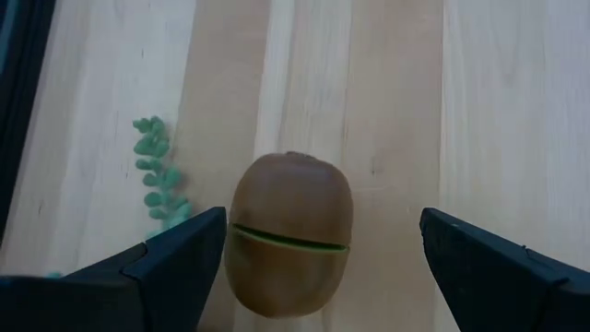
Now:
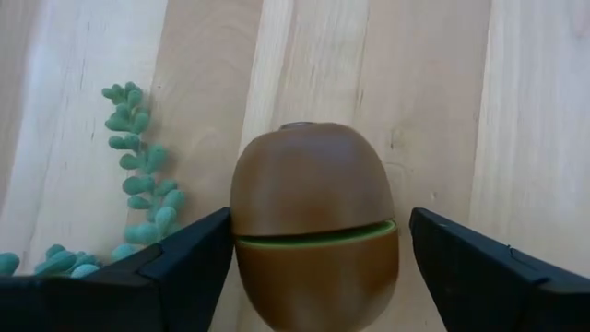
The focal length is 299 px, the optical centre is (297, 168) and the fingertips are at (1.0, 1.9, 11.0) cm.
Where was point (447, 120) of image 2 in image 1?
[413, 149]
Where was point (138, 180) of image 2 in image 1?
[157, 195]
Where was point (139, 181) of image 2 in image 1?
[157, 196]
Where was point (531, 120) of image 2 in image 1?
[479, 146]
